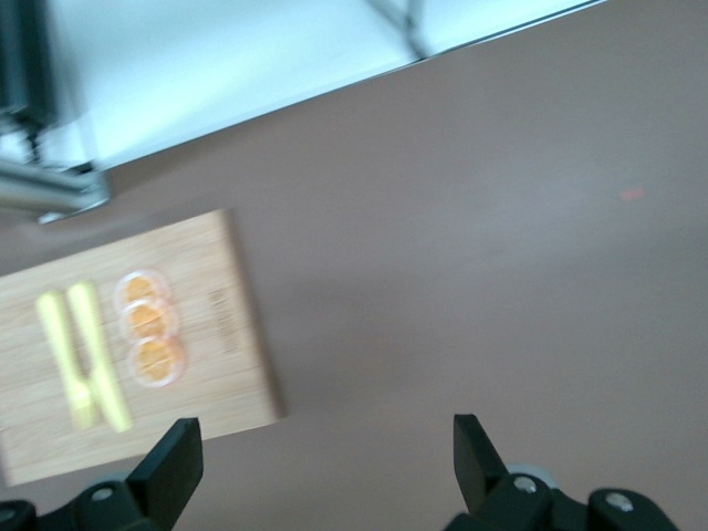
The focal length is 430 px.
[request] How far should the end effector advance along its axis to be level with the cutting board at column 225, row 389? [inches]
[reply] about 11.4 inches
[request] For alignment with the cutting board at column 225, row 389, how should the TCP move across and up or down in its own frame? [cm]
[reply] 12.9 centimetres left; 10.7 centimetres down
